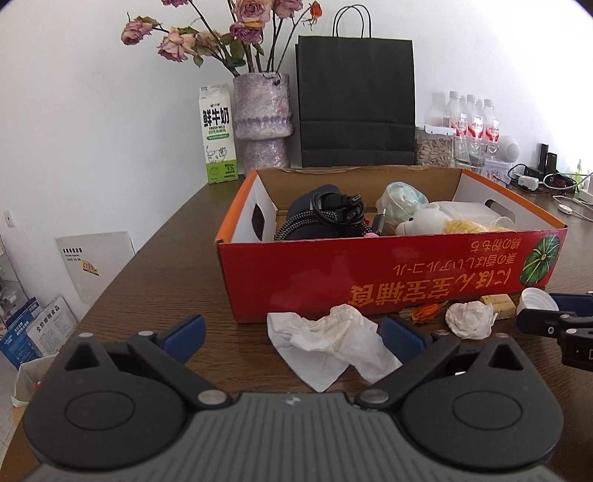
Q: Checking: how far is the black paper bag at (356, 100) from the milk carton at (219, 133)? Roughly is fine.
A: It's about 12 inches.
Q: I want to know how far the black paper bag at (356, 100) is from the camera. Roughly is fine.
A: I'd estimate 20 inches.
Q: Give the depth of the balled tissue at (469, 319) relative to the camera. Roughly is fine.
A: Looks like 7 inches.
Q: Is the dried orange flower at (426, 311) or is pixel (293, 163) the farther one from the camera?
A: Pixel (293, 163) is further away.
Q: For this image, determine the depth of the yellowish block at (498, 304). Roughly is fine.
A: Its depth is about 7 inches.
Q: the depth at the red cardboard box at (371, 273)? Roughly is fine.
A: Its depth is about 7 inches.
